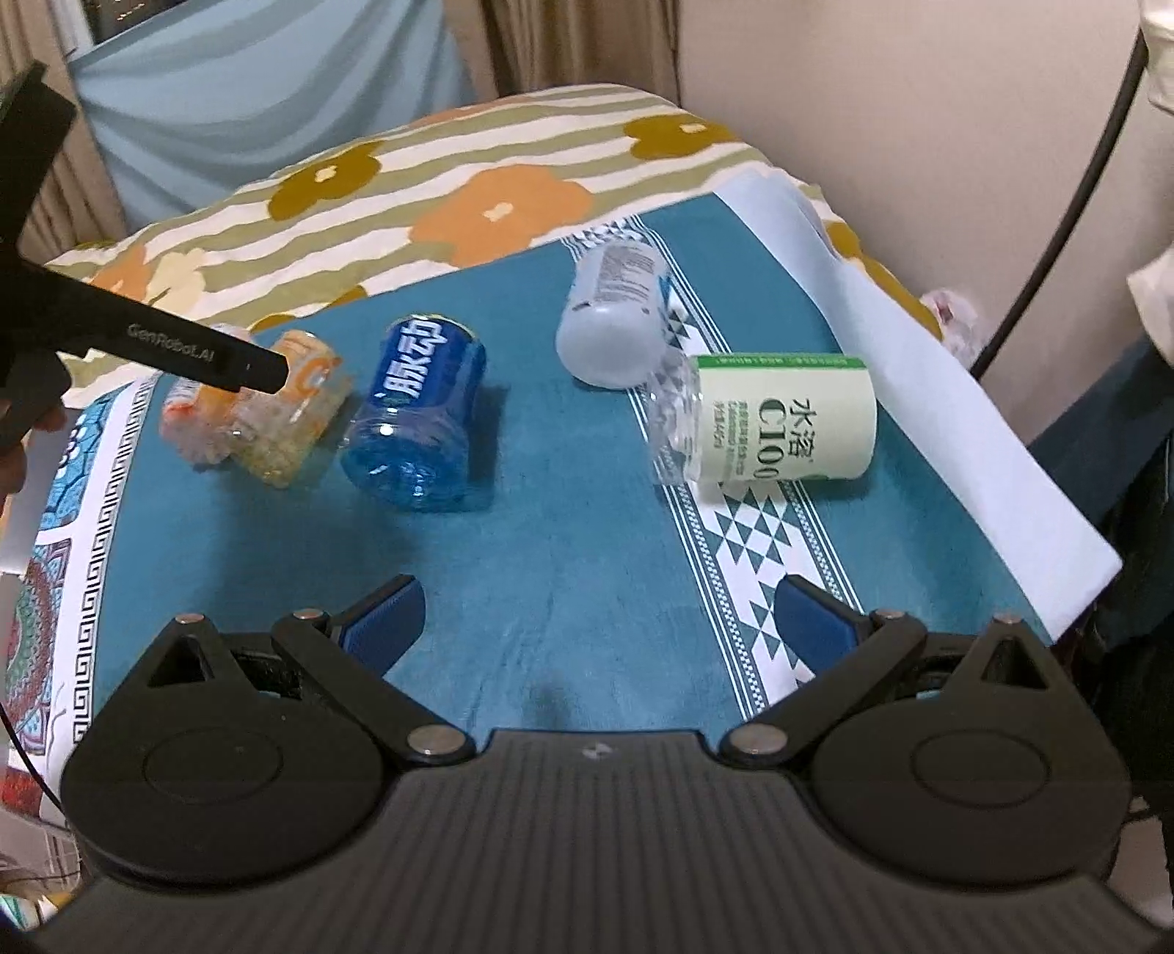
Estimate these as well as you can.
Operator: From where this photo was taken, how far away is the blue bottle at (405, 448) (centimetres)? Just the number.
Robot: 24.2
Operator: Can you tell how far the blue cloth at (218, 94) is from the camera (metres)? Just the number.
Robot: 0.991
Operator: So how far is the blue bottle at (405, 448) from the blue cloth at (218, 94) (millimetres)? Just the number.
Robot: 1557
